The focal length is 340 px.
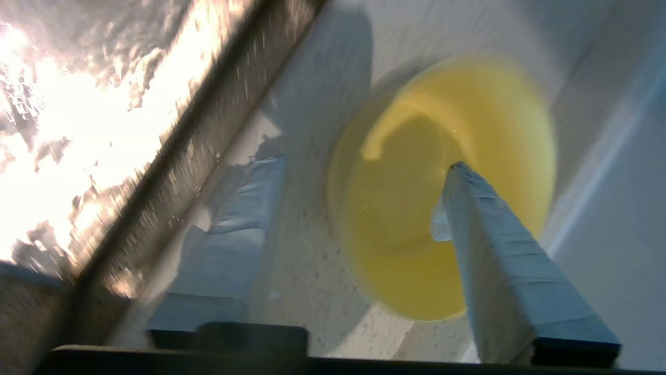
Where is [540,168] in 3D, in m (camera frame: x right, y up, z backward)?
(0.112, 0.011, -0.182)

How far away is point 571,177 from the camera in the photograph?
21.2cm

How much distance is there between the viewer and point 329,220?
0.619 feet

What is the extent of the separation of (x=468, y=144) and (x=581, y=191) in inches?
3.28

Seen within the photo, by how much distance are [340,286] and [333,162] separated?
7.5 cm

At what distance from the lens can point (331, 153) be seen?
183 mm

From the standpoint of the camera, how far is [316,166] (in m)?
0.18

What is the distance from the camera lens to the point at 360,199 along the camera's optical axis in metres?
0.18

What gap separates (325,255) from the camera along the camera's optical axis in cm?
19.3

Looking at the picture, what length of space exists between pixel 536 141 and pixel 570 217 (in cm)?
6.8

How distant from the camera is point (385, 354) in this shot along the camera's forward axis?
0.22m

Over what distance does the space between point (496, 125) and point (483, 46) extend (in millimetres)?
53

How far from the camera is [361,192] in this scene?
18.5 centimetres

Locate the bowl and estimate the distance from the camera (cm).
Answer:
[417, 250], 19.8 cm

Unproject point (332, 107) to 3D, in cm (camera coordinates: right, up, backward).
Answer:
(-0.1, 4.3, -17.7)
